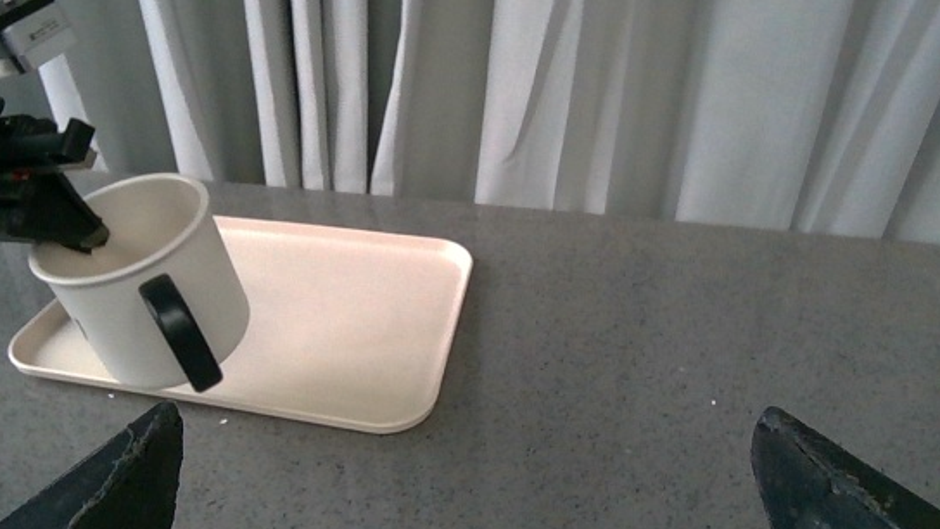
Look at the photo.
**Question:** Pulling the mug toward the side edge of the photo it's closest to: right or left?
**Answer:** left

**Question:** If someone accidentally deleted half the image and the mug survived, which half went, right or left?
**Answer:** right

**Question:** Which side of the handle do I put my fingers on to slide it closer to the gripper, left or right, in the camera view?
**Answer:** left

